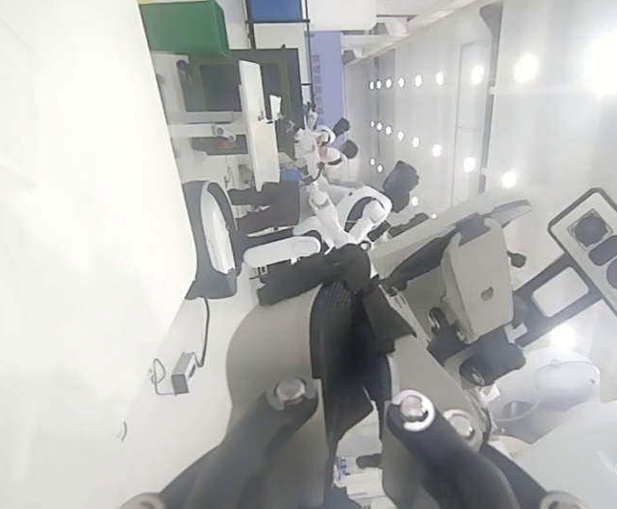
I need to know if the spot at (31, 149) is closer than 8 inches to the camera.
Nope
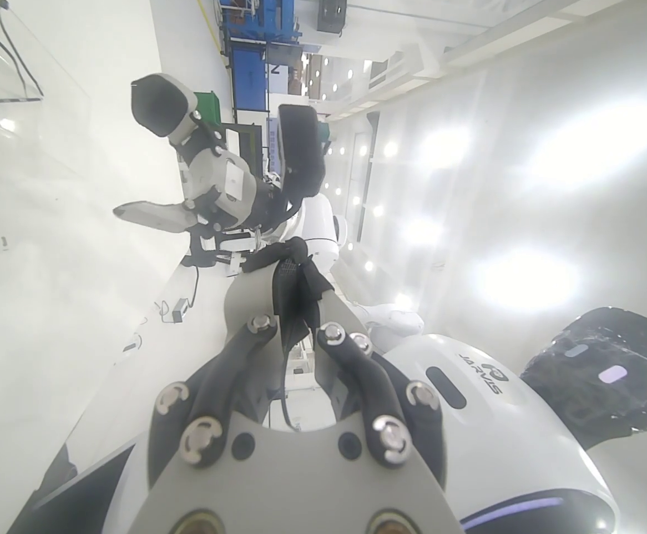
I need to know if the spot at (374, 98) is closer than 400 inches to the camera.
Yep
